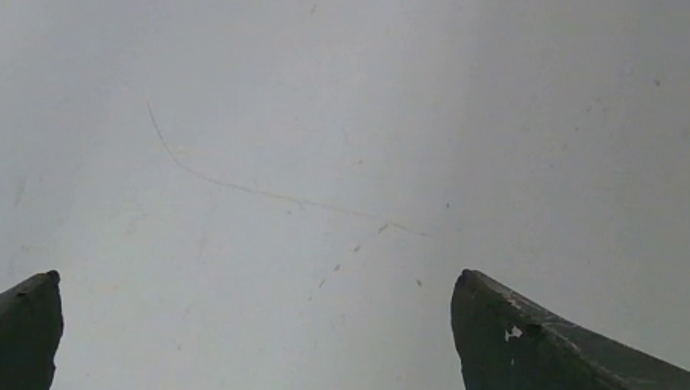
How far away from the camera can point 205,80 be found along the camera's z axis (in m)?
0.343

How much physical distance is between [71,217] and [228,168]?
0.269ft

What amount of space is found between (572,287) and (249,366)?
192 millimetres

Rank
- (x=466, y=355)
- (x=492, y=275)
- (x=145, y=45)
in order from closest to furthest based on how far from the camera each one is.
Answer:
(x=466, y=355) < (x=145, y=45) < (x=492, y=275)

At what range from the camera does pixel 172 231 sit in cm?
32.2

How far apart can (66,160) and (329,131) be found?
0.138 metres

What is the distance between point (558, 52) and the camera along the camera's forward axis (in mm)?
423

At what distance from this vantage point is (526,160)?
400mm

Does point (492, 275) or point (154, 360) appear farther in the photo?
point (492, 275)

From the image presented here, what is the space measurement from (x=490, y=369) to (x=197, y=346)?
0.216 m

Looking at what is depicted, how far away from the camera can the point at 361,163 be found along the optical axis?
364 mm

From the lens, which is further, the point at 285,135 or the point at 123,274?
the point at 285,135

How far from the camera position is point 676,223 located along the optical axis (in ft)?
1.403

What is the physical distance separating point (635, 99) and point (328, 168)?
20.9 cm

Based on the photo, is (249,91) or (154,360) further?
(249,91)

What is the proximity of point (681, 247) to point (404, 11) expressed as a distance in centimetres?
22.0

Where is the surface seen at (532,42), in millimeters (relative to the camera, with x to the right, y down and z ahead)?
(111, -92, 418)

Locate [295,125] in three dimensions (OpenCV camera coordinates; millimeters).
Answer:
(-27, -37, 355)

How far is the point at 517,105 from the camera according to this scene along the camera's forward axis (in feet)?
1.329

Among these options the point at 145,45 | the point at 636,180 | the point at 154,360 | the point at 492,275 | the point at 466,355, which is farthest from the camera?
the point at 636,180

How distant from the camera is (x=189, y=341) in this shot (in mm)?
315

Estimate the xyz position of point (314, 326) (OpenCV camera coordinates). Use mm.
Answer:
(-17, 67, 338)

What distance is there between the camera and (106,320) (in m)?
0.303
